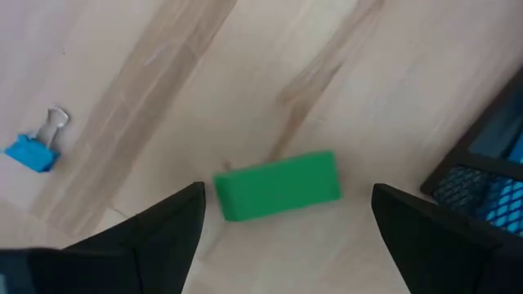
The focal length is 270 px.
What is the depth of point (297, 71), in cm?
10.5
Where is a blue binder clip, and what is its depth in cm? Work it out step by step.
Position in the image: (31, 151)
Edge pixels: (23, 164), (67, 115)
Span in pixels = sqrt((67 - 23)^2 + (164 - 115)^2) = 66 px
Real span ≈ 2.5 cm
Distance from the camera = focal length * real span / span in pixels = 270 * 2.5 / 66 = 10.2 cm
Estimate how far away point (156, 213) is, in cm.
7.6
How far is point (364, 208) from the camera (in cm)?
11.7
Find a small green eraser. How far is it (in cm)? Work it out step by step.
Position in the image: (267, 189)
Edge pixels: (219, 200), (337, 173)
Span in pixels = sqrt((337 - 219)^2 + (200 - 173)^2) = 121 px
Real span ≈ 4.9 cm
Distance from the camera = focal length * real span / span in pixels = 270 * 4.9 / 121 = 10.9 cm
